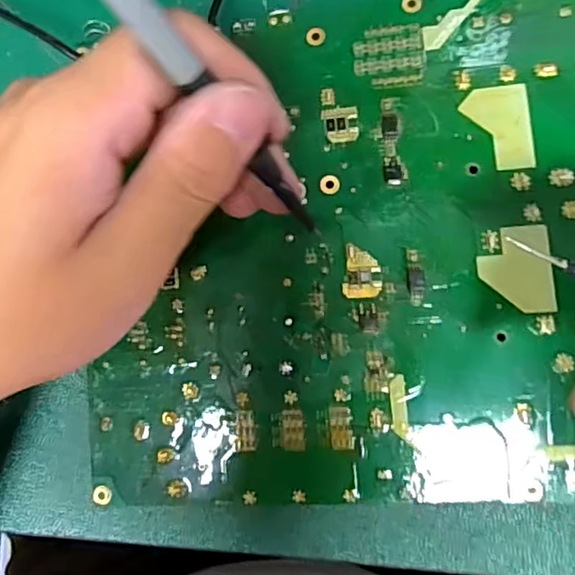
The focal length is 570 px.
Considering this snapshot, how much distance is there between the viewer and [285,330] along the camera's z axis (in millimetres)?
235

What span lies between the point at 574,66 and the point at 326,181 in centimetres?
10.1

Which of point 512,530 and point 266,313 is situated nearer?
point 266,313

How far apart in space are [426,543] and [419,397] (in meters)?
0.083

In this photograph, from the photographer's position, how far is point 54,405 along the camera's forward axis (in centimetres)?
26.5

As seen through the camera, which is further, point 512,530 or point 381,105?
point 512,530

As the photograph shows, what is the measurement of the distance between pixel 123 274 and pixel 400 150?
13.4 cm

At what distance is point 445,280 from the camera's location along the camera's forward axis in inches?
9.18

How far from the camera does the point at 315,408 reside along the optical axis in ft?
0.772

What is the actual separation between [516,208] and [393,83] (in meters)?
0.067

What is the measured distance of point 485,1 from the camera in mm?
228

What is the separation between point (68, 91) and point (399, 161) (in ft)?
0.458

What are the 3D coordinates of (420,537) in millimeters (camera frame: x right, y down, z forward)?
(55, 107, 280)

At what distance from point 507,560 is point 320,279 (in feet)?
0.499

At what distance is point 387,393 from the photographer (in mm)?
235

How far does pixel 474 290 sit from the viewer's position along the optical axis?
233 millimetres

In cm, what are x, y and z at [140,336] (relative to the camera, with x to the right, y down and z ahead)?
(-6.2, 1.9, 23.5)

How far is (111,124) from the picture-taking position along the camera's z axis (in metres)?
0.134

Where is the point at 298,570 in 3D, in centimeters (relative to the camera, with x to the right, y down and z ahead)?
(0.3, 17.9, 40.3)

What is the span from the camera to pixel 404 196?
232 mm
